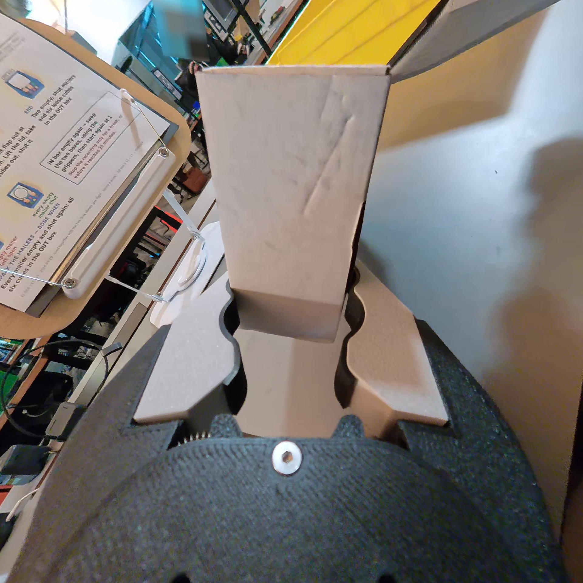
Between the spot at (62, 391) and the spot at (172, 92), the nearer to the camera turns out to be the spot at (62, 391).
In this image, the depth of the spot at (250, 411) is roughly 20.3 cm.
The distance between the lens and the spot at (226, 105) is 7.0 cm.
